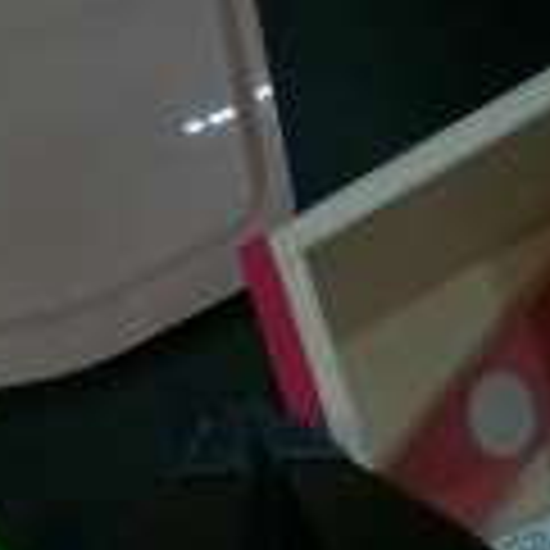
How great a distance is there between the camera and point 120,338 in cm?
21.6

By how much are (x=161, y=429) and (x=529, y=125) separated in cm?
12.2

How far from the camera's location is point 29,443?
0.21 meters

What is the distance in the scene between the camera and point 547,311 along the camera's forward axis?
0.690 feet

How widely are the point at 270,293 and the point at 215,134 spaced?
106 mm

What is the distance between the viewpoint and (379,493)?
0.333ft

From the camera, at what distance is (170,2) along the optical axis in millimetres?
249

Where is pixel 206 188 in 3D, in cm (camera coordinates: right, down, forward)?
(-2.2, -2.0, 22.9)

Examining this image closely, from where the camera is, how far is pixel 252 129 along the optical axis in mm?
233

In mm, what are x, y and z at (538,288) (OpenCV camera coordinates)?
(77, 3, 214)

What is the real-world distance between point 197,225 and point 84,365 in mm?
48

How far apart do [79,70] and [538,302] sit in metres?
0.16

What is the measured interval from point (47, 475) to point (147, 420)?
0.03 m

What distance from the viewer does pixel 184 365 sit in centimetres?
21.7

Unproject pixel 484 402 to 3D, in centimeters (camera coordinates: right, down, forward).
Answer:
(5.9, 2.7, 20.5)

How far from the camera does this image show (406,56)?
0.776ft

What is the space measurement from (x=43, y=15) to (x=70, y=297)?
8.1cm

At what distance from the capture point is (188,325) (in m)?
0.22
